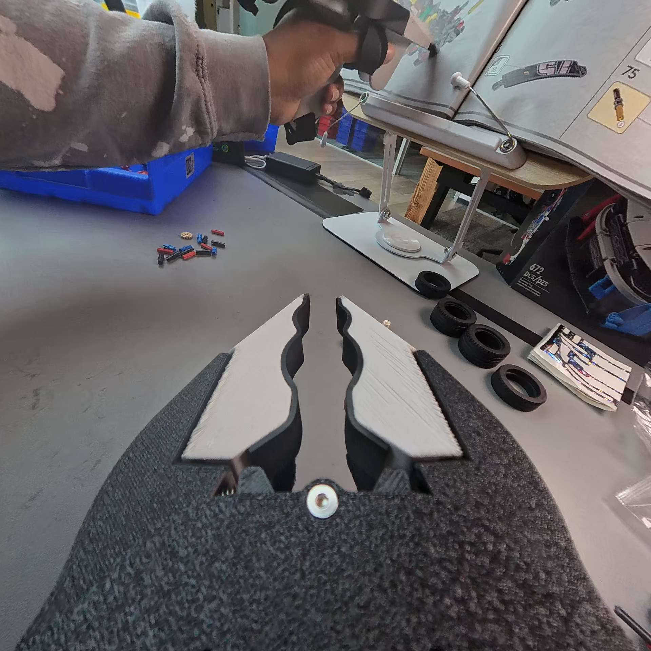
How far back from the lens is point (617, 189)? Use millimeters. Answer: 222
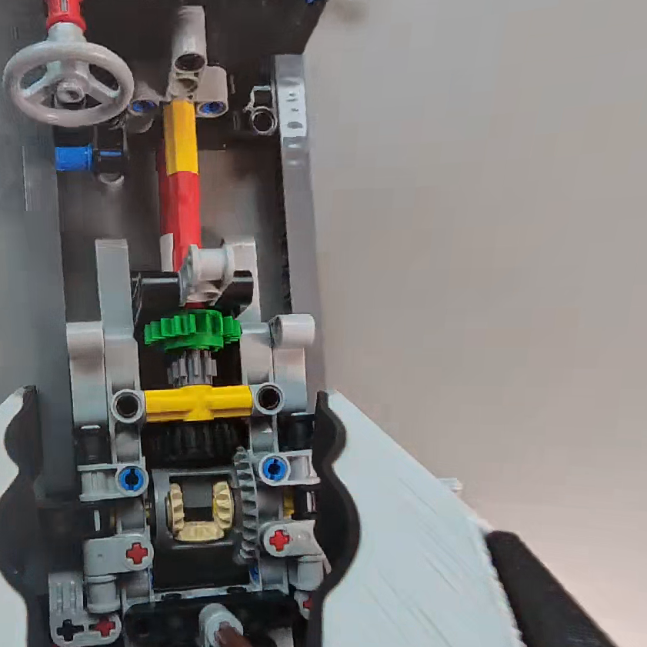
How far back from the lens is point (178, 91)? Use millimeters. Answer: 143
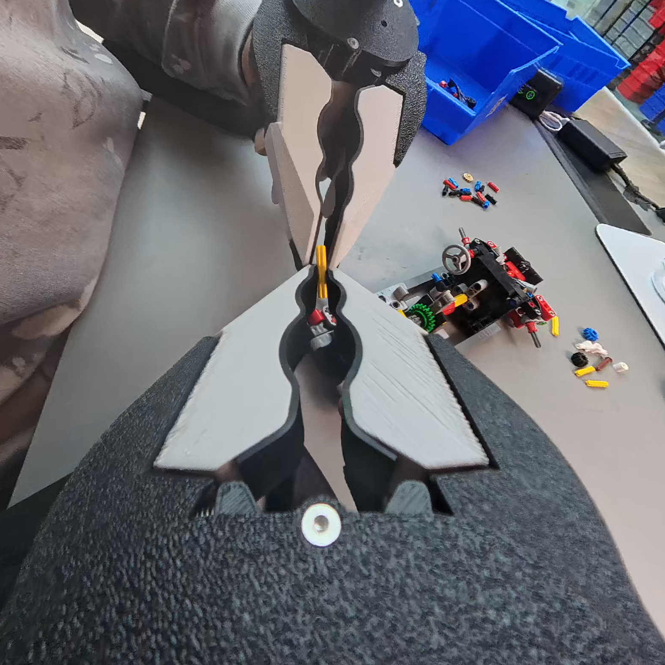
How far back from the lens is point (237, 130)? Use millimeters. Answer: 312
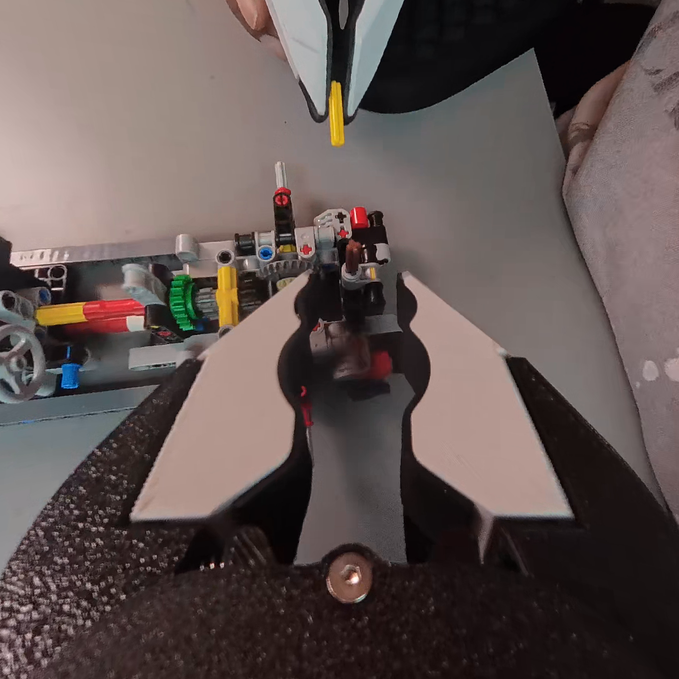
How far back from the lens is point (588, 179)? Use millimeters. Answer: 185
